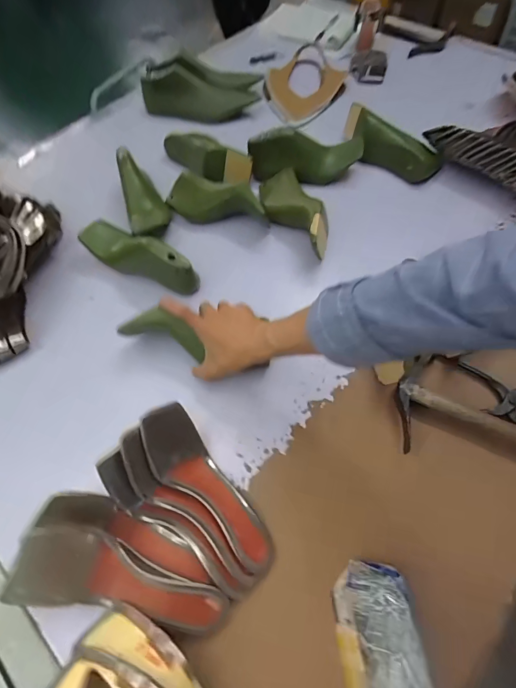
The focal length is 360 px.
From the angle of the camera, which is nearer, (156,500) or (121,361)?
(156,500)

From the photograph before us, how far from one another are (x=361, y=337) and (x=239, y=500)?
256 millimetres

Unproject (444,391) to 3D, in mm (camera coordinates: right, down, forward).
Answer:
(254, 64, 492)

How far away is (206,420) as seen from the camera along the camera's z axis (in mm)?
494

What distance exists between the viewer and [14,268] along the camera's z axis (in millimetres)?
567

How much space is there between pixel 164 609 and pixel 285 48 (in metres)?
1.179

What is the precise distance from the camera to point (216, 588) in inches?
15.08

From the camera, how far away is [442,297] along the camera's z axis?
260 mm

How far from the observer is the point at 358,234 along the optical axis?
27.37 inches

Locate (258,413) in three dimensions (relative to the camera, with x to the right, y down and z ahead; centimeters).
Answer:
(0.1, 9.5, 49.5)

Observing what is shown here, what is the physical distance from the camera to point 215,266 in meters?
0.668

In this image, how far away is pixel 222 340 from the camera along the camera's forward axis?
46.4 cm

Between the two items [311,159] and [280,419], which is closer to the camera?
[280,419]

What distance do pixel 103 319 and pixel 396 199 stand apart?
575 mm

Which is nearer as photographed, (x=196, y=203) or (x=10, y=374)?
(x=10, y=374)

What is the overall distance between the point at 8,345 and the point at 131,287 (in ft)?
0.648

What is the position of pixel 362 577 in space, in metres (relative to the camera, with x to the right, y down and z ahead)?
(0.113, 0.253, 0.391)

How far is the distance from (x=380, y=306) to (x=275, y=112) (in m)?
0.725

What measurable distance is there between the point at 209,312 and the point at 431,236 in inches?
18.70

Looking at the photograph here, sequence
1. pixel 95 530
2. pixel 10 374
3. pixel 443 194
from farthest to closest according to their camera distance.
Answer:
pixel 443 194, pixel 10 374, pixel 95 530

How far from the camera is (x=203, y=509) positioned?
16.51 inches

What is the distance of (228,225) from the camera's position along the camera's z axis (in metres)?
0.662

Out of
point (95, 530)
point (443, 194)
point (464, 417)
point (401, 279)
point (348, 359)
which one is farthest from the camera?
point (443, 194)
